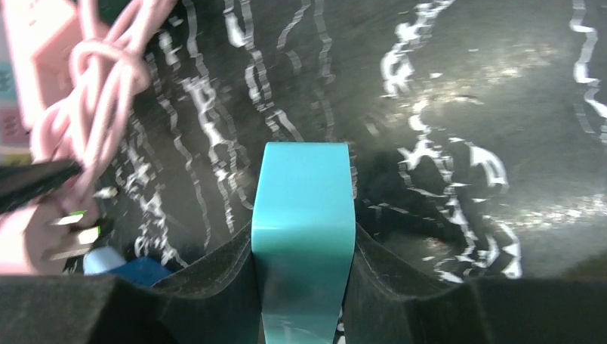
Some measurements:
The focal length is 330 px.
In this image, is point column 514, row 145 over 0.08 metres away from the camera? (Y/N)
Y.

Is point column 147, row 189 set back farther from the camera than point column 333, row 212? (Y/N)
Y.

distance camera point column 407, row 274
[m] Just the number.
0.079

How far does the camera sit from point column 503, row 41 in m? Just the number.
0.170

Which would the camera see as farther away: point column 152, row 228 or point column 473, row 214?
point column 152, row 228

